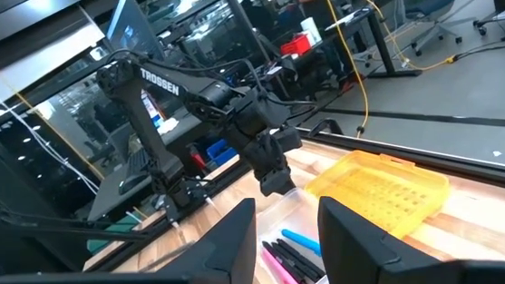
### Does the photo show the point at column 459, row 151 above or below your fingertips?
above

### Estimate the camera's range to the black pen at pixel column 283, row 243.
18.9 inches

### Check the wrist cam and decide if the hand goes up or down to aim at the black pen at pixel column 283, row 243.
down

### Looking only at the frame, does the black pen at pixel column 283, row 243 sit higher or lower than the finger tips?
lower

